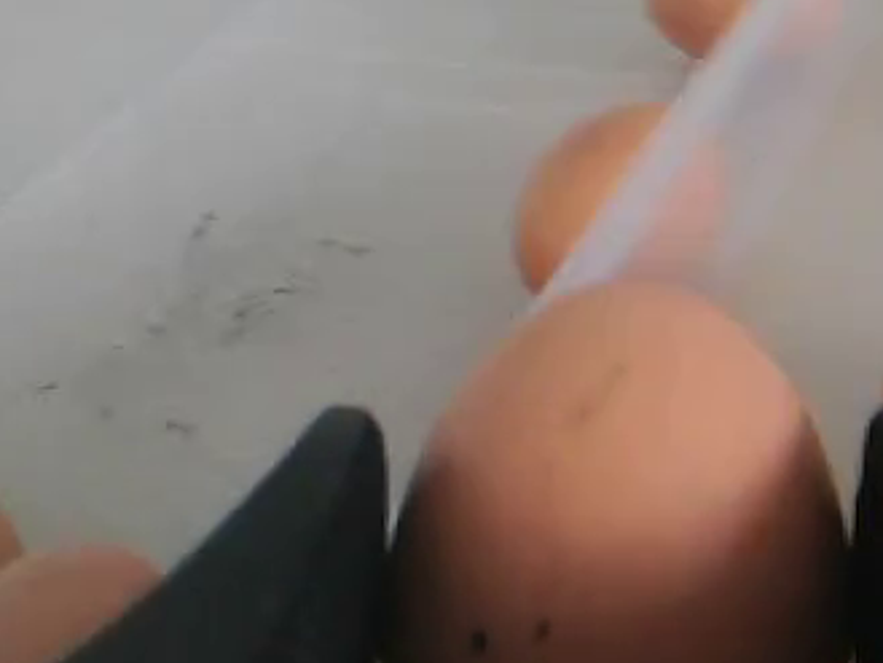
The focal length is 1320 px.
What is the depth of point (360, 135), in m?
0.401
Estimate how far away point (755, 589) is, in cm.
10.3
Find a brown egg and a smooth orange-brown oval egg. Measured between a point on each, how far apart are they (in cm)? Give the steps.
Brown egg: pixel (618, 650), depth ~ 9.8 cm
Smooth orange-brown oval egg: pixel (52, 599), depth ~ 21.1 cm
Offset across the image ~ 9.7 cm
Depth offset = 21.1 - 9.8 = 11.3 cm
Total distance = sqrt(offset across the image**2 + depth offset**2) = sqrt(9.7**2 + 11.3**2) = 14.9 cm
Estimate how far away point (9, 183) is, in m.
0.387
